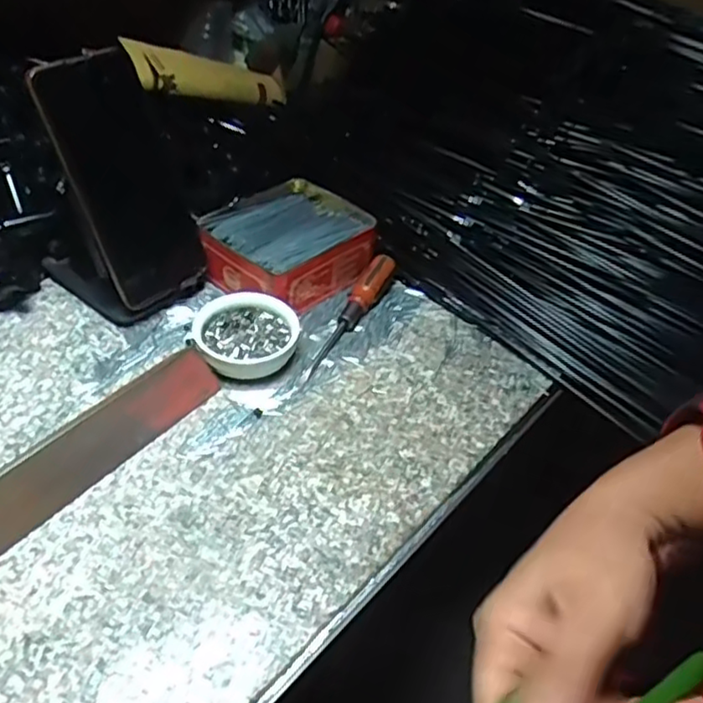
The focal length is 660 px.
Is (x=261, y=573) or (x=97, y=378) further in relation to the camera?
(x=97, y=378)

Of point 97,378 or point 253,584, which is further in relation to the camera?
point 97,378

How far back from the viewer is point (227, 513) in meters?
0.39

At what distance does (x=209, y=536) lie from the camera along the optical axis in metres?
0.37

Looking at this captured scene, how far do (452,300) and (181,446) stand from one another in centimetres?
25.1

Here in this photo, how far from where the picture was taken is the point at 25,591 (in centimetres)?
33.9

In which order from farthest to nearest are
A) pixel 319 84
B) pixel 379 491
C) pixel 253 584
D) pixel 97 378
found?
pixel 319 84
pixel 97 378
pixel 379 491
pixel 253 584

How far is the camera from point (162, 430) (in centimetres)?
42.4

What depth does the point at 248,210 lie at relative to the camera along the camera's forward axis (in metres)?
0.56

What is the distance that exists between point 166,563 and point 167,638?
0.04 m

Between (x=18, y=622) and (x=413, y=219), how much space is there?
16.58 inches

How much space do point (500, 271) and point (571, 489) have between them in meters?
0.32

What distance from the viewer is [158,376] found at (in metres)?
0.43

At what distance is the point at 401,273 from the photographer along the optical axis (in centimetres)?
56.8

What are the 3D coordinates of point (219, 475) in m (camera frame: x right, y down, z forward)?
(-0.081, 0.076, 0.404)

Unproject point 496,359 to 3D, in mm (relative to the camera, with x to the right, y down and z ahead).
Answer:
(111, 6, 510)

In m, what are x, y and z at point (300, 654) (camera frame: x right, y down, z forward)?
(-0.026, 0.151, 0.330)

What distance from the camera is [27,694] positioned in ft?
0.99

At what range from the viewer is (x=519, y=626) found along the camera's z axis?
269mm

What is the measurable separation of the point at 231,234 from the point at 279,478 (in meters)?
0.21

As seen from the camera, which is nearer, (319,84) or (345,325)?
(345,325)

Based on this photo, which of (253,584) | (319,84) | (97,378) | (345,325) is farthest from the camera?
(319,84)

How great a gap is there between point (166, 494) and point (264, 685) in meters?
0.12
